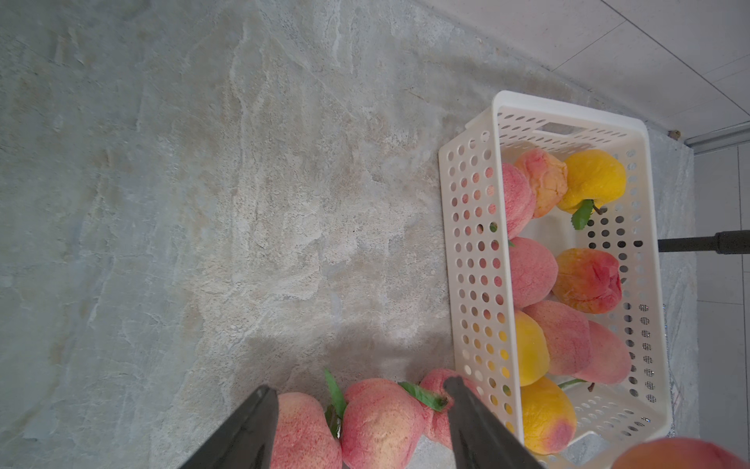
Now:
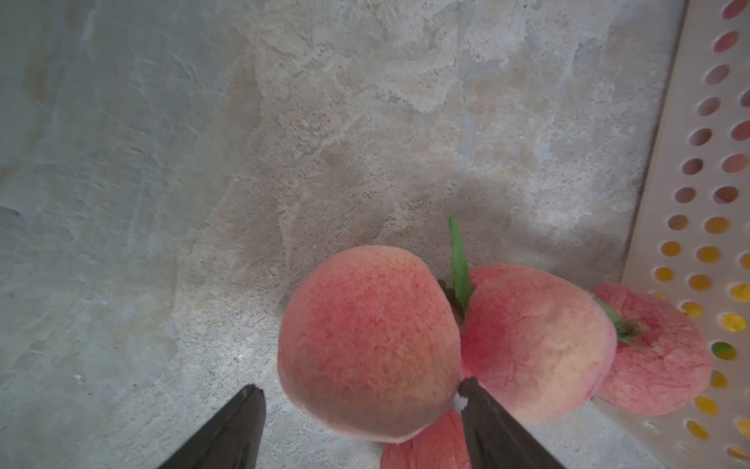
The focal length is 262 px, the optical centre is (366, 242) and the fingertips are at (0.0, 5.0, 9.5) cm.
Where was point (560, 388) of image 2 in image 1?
[386, 459]
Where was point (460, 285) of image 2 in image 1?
[338, 405]
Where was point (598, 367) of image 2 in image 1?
[408, 439]
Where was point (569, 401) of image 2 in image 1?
[396, 464]
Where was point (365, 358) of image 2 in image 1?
out of view
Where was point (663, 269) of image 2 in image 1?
[466, 350]
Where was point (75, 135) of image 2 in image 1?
[81, 377]
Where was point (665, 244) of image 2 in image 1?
[463, 336]
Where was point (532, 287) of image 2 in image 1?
[369, 402]
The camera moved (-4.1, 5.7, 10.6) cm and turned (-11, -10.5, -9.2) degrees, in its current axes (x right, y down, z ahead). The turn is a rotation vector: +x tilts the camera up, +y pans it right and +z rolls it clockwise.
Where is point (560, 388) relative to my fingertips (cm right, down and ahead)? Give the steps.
In image 1: (386, 459)
Lens distortion: small
Without the rotation = (386, 459) rotated by (11, 10.5, 9.2) degrees = (402, 392)
Shift in x = 402 − 560 = -158 px
Pixels from centre = 402 − 366 = 36 px
Depth = (focal length × move right − pixels from centre × move ahead) ÷ shift = (262 × (-4.1) − 36 × 10.6) ÷ (-158) = (-1074.2 − 381.6) ÷ (-158) = -1455.8 ÷ (-158) = 9.2 cm
Right of the camera ≈ 6.8 cm
Down from the camera ≈ 4.8 cm
From the fingertips = (right, down, depth) − fingertips = (6.8, 4.8, 9.2) − (0.0, 5.0, 9.5) = (6.8, -0.2, -0.3) cm
Between the fingers? no
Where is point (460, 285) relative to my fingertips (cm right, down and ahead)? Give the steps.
In image 1: (338, 405)
Lens distortion: small
Without the rotation = (338, 405) rotated by (11, 10.5, 9.2) degrees = (367, 339)
Shift in x = 367 − 460 = -93 px
Pixels from centre = 367 − 366 = 1 px
Depth = (focal length × move right − pixels from centre × move ahead) ÷ shift = (262 × (-4.1) − 1 × 10.6) ÷ (-93) = (-1074.2 − 10.6) ÷ (-93) = -1084.8 ÷ (-93) = 11.7 cm
Right of the camera = (x − centre x) × depth ÷ focal length = (460 − 366) × 11.7 ÷ 262 = 4.2 cm
Down from the camera = (y − centre y) × depth ÷ focal length = (285 − 242) × 11.7 ÷ 262 = 1.9 cm
From the fingertips = (right, down, depth) − fingertips = (4.2, 1.9, 11.7) − (0.0, 5.0, 9.5) = (4.2, -3.1, 2.2) cm
Between the fingers? no
